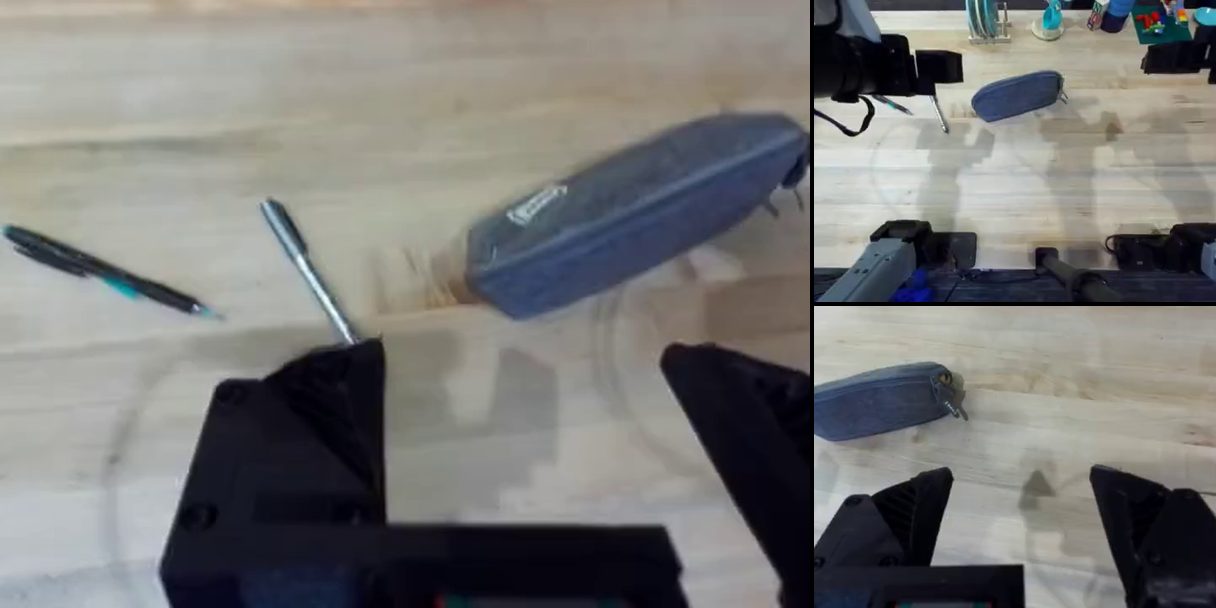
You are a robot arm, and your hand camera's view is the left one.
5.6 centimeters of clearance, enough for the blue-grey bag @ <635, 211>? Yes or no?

no

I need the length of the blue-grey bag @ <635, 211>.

21.9 centimeters

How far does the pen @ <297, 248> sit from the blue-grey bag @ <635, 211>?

21.0 centimeters

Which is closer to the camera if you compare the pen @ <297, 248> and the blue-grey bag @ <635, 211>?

the blue-grey bag

